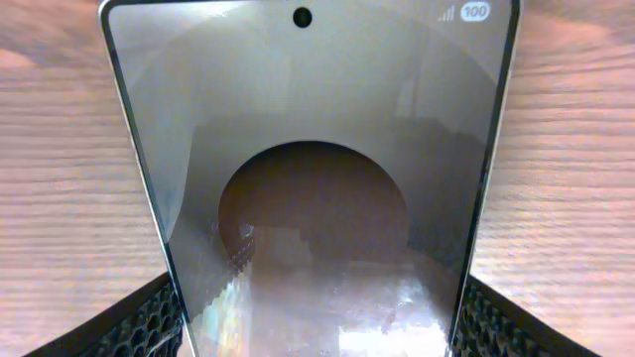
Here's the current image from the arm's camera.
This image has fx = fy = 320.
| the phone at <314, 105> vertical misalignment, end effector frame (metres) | up by 0.054 |
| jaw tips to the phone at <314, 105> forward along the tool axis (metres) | 0.007 |
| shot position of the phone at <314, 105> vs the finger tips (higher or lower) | higher |
